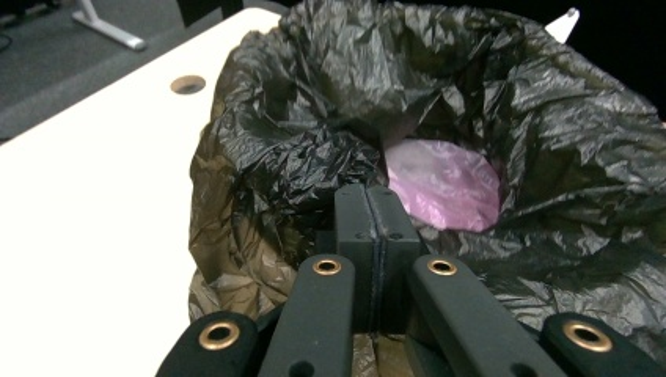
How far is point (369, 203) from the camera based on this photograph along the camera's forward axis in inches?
4.43

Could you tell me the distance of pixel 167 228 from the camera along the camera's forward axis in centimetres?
34.3

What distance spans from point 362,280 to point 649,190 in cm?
16.1

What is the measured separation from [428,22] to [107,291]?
343 mm

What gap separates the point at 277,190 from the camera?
162 millimetres

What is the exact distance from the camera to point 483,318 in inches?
2.24

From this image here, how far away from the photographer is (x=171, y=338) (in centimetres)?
28.1

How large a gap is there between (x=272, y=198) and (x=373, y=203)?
66 millimetres

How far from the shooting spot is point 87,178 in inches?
14.74

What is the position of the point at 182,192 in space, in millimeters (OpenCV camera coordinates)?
(-164, 4, 371)

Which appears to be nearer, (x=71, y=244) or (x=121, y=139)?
(x=71, y=244)

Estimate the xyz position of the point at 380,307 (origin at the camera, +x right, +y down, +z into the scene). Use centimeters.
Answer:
(1.2, 3.0, 8.7)

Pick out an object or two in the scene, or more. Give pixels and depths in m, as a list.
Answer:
- crumpled black plastic bag [552,102]: 0.197 m

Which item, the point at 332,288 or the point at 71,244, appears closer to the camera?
the point at 332,288

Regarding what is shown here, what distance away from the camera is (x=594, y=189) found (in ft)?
0.552

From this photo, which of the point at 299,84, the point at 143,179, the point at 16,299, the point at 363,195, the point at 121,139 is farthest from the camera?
the point at 121,139

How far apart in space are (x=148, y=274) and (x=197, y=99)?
0.255m

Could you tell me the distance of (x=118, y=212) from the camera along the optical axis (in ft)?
1.148
